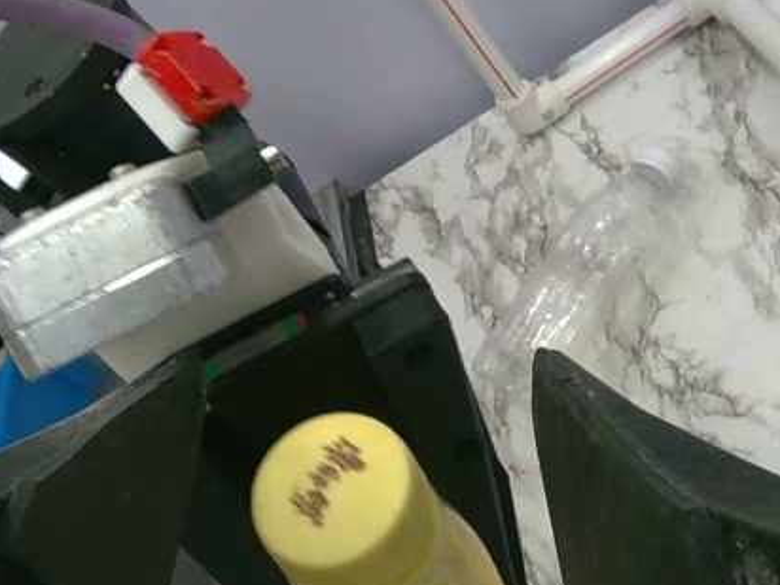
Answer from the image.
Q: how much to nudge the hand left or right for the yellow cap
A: 0.3 cm to the left
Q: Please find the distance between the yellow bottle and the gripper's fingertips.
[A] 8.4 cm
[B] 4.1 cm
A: B
